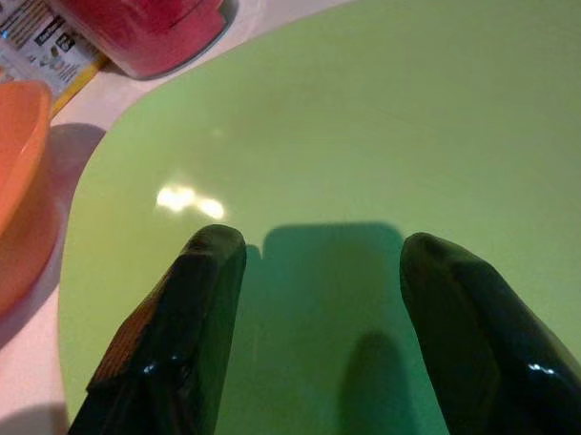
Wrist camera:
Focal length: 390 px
- further back: the green plate at (x=365, y=118) or pixel (x=235, y=305): green plate at (x=365, y=118)
- further back: pixel (x=223, y=15) or pixel (x=350, y=93): pixel (x=223, y=15)
- further back: pixel (x=195, y=221) or pixel (x=166, y=7): pixel (x=166, y=7)
